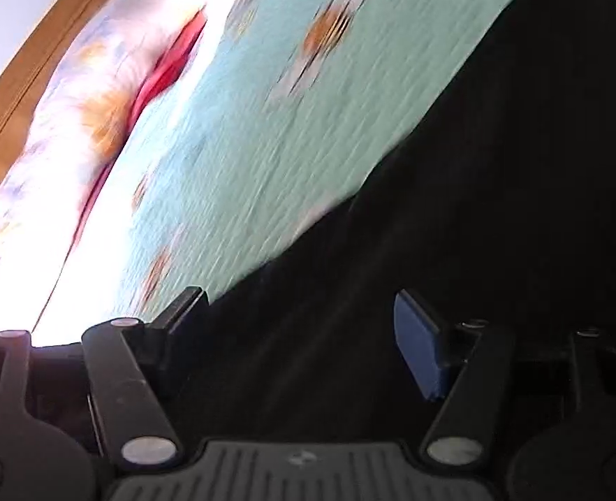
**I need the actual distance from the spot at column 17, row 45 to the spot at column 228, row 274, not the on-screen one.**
~184cm

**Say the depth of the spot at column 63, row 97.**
~125cm

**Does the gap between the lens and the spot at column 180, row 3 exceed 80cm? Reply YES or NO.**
YES

